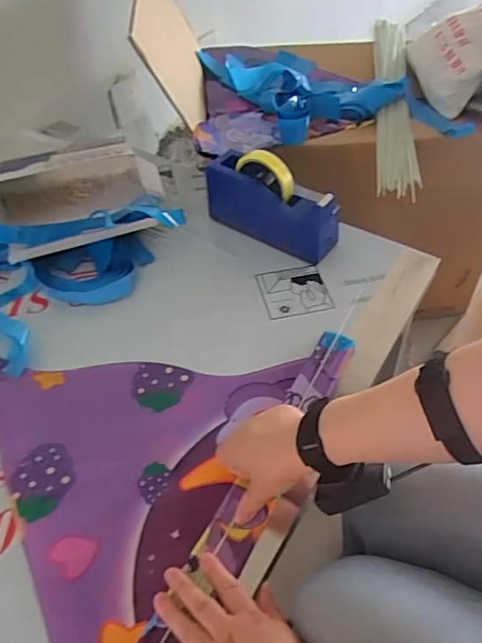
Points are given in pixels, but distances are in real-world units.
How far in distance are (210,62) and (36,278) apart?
0.587m

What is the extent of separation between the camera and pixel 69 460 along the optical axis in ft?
1.914

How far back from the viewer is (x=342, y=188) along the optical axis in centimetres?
91.4

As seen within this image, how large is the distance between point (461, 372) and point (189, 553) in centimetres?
32.1

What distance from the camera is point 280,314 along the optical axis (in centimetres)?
70.1

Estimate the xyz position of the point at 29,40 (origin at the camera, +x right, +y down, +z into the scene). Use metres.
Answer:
(-0.363, -0.490, 0.953)

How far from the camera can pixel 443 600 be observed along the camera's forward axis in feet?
1.333

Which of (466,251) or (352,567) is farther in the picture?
(466,251)

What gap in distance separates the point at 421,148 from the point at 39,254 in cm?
62.9

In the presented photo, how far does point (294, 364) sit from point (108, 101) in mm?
783

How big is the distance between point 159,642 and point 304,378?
299mm

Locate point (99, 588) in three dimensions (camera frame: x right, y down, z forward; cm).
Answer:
(-12.8, 24.7, 50.0)

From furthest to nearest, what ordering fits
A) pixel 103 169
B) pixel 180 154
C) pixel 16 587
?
pixel 180 154, pixel 103 169, pixel 16 587

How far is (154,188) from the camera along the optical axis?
0.793m

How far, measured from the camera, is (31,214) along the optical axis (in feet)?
2.729

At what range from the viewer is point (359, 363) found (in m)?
0.696

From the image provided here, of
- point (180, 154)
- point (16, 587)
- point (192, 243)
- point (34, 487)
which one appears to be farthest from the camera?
point (180, 154)

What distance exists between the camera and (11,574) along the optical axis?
51.3 centimetres

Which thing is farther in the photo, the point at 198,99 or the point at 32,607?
the point at 198,99

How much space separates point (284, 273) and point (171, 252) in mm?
172

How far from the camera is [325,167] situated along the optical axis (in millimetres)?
876

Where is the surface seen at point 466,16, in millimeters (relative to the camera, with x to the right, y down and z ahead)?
(412, -555, 898)

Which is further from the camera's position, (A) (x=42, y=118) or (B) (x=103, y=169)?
(A) (x=42, y=118)
